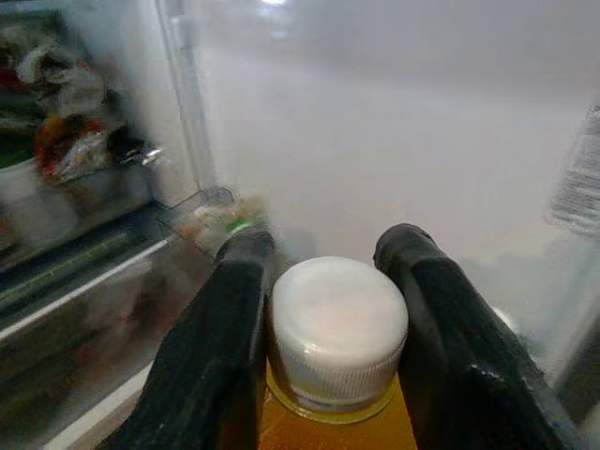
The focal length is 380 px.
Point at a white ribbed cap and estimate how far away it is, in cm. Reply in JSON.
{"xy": [338, 313], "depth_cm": 7.0}
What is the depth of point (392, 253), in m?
0.083
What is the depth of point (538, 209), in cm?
28.4
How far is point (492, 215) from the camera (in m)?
0.313
